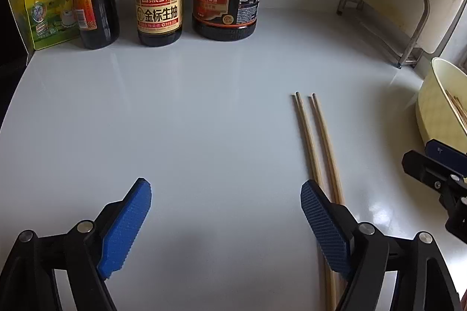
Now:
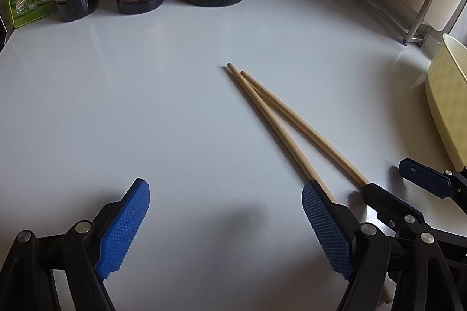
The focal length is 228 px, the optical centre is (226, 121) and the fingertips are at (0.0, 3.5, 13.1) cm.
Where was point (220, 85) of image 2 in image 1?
[229, 106]
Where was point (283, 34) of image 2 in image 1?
[288, 65]
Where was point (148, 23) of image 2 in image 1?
[167, 54]
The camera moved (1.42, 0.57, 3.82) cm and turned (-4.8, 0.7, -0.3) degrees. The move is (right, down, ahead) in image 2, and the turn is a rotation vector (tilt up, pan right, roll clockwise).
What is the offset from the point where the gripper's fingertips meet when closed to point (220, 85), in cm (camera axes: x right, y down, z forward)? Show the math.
Same point in image 1: (229, 106)
Lens distortion: small
Corrected for the turn = (229, 106) rotated by (4.8, -0.7, 0.3) degrees = (226, 87)
Shift in x = 226 − 220 = 6 px, too small to triangulate
Depth ≈ 19.2 cm
Right of the camera = (x − centre x) × depth ÷ focal length = (220 − 226) × 19.2 ÷ 228 = -0.5 cm
Down from the camera = (y − centre y) × depth ÷ focal length = (85 − 121) × 19.2 ÷ 228 = -3.0 cm
From the fingertips = (right, down, depth) − fingertips = (-0.5, -3.0, 19.2) − (0.0, 3.5, 13.1) = (-0.5, -6.5, 6.1) cm
Would closing now pinch that exact spot? no
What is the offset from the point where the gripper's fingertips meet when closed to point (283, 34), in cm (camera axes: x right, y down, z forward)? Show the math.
Same point in image 1: (288, 65)
Lens distortion: too large to triangulate
Depth ≈ 25.1 cm
Right of the camera ≈ 6.8 cm
Down from the camera ≈ -10.3 cm
From the fingertips = (right, down, depth) − fingertips = (6.8, -10.3, 25.1) − (0.0, 3.5, 13.1) = (6.8, -13.8, 12.0) cm
Would closing now pinch that exact spot? no
